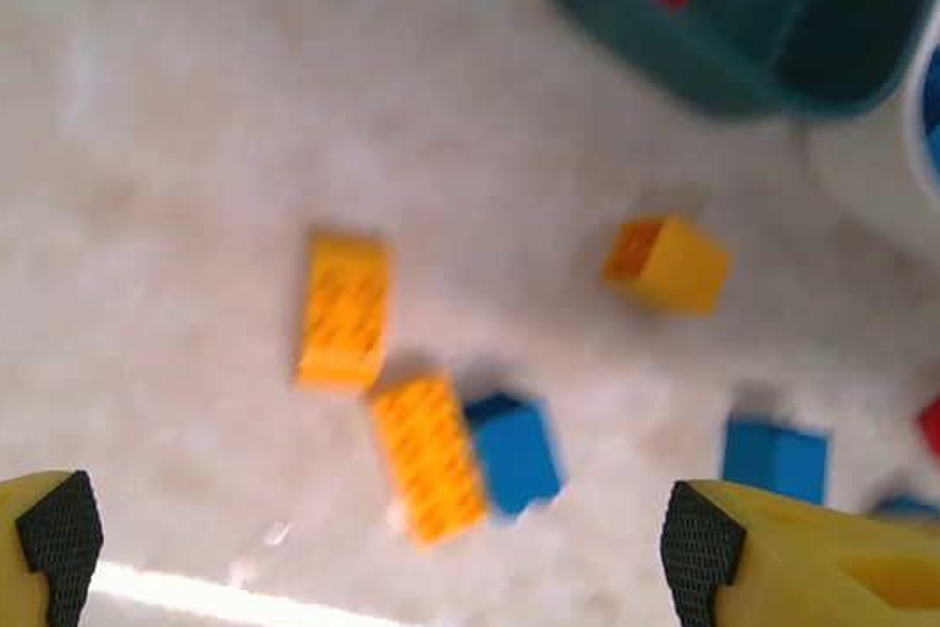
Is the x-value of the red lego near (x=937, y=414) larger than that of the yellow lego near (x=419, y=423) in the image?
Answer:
yes
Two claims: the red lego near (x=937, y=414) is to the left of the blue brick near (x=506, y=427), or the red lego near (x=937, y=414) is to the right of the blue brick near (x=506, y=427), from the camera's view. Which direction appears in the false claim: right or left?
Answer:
left
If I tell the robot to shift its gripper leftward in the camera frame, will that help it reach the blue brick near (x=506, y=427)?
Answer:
no
